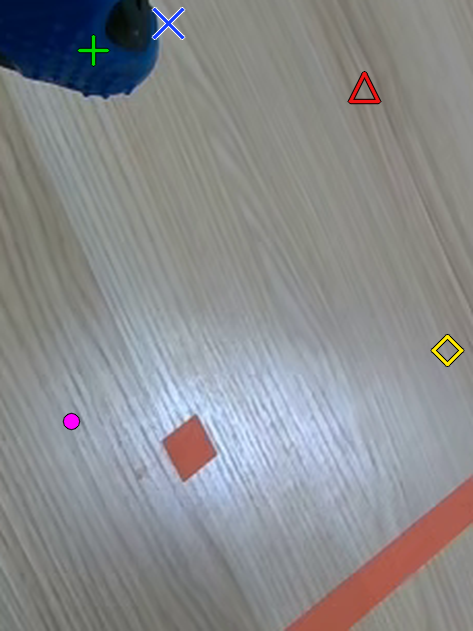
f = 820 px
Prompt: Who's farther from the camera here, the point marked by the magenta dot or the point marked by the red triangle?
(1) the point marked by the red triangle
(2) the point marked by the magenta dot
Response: (1) the point marked by the red triangle

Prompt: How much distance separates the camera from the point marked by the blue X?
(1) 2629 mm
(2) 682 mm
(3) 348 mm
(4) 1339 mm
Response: (3) 348 mm

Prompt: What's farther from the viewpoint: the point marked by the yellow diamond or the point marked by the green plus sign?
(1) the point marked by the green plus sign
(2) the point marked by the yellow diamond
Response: (2) the point marked by the yellow diamond

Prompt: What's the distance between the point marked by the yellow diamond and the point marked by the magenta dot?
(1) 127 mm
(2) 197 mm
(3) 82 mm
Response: (2) 197 mm

